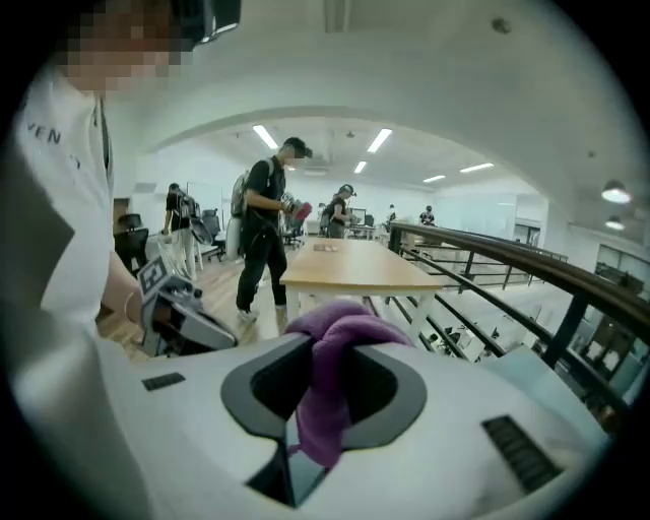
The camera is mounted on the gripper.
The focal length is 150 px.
Q1. Estimate how far the point at <330, 387> lies from the wooden table at <350, 267> in the physical scene. Round it.
A1. 79 cm.

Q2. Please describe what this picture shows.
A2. A gripper holds a soft purple item in a bright, open indoor space where several people stand near a table and a railing.

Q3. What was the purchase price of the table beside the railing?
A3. The photo cannot tell.

Q4. Work out how far the point at <330, 387> is from the camera's viewpoint. Round it.
A4. 9 cm.

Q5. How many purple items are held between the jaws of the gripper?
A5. One.

Q6. What's the depth of the wooden table at <350, 267> in this frame? Round it.
A6. 87 cm.

